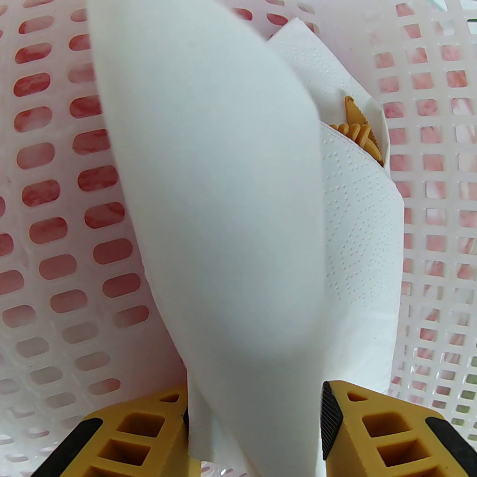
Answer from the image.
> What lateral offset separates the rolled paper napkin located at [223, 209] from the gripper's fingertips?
About 0.2 centimetres to the left, I think.
